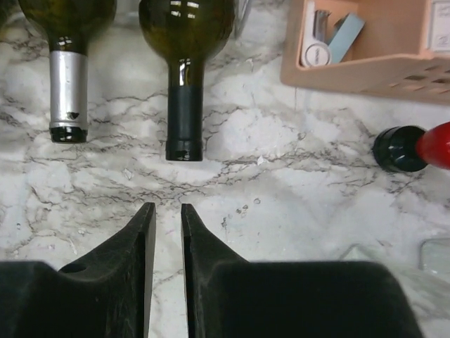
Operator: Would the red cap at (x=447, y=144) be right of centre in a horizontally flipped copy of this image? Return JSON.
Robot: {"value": "no"}
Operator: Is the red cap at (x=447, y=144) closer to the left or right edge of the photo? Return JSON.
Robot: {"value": "right"}
